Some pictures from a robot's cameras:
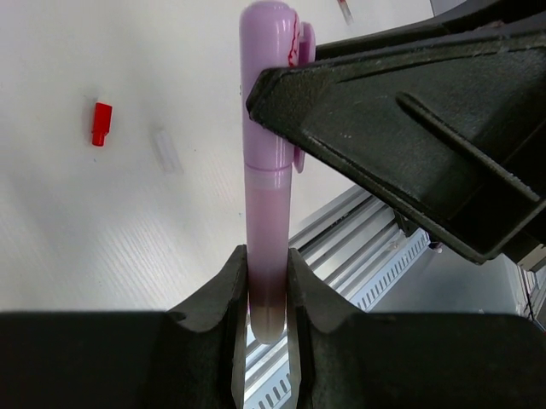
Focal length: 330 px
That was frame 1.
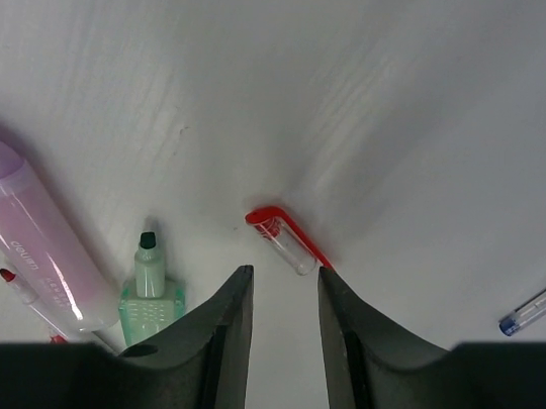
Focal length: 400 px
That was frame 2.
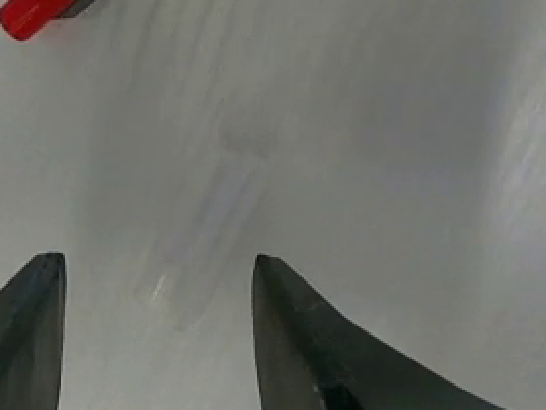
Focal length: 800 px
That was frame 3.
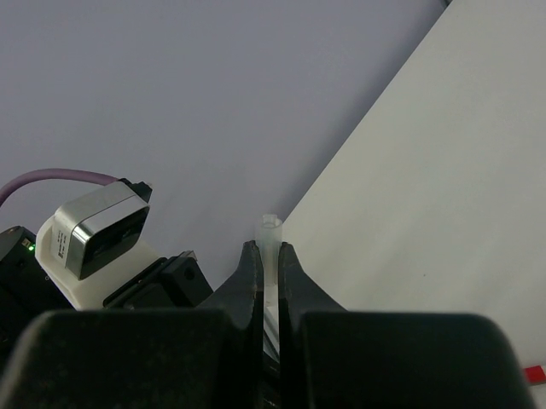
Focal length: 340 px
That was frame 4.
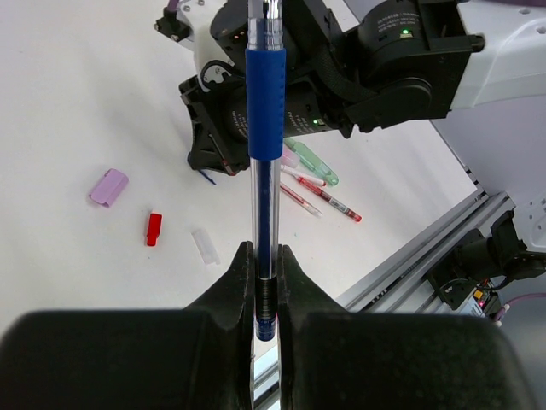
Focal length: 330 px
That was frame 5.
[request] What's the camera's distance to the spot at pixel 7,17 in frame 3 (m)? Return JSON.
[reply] {"value_m": 0.159}
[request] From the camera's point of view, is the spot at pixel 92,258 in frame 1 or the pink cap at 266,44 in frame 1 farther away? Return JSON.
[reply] {"value": "spot at pixel 92,258 in frame 1"}
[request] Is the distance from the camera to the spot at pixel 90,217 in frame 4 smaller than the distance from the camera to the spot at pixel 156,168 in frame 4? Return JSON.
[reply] {"value": true}
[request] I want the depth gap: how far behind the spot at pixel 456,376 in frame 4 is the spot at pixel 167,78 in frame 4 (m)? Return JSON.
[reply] {"value_m": 0.495}
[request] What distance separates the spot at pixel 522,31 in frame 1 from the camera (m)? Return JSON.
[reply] {"value_m": 0.074}
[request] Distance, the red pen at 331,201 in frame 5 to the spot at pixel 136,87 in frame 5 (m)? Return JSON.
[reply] {"value_m": 0.305}
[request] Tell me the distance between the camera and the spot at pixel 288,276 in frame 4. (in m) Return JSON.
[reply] {"value_m": 0.102}
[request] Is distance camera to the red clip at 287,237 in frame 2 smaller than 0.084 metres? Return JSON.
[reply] {"value": false}
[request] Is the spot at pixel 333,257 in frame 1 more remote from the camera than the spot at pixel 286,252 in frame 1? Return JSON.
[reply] {"value": true}
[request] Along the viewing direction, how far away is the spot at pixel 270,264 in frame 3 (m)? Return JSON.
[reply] {"value_m": 0.140}
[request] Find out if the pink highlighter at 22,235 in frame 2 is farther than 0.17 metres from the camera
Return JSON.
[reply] {"value": false}
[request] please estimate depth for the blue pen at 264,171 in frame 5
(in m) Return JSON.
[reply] {"value_m": 0.097}
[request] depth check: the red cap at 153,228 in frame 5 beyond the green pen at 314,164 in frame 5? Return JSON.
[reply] {"value": false}
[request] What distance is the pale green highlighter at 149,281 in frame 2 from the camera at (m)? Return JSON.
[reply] {"value_m": 0.154}
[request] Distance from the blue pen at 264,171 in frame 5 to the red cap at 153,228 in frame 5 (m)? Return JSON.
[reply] {"value_m": 0.280}
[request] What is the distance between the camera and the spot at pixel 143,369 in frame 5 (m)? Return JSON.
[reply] {"value_m": 0.033}
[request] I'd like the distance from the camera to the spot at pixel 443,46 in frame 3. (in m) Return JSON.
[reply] {"value_m": 0.157}
